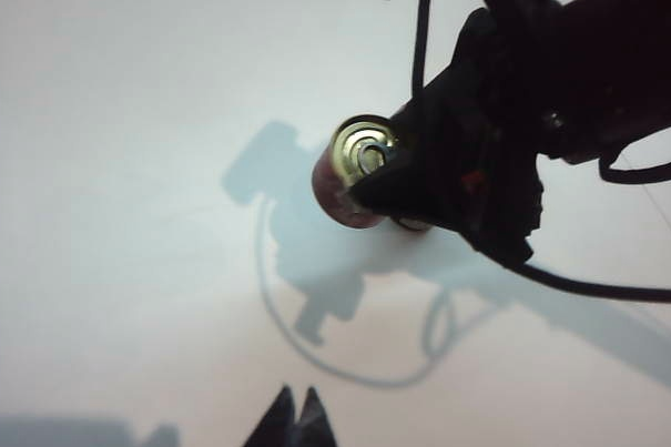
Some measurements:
so is the held can seen at (353, 164) left of the tool tip or what
1: Yes 2: No
Answer:
2
How far does the camera sit from the held can seen at (353, 164)?
1: 255 mm 2: 162 mm
Answer:
1
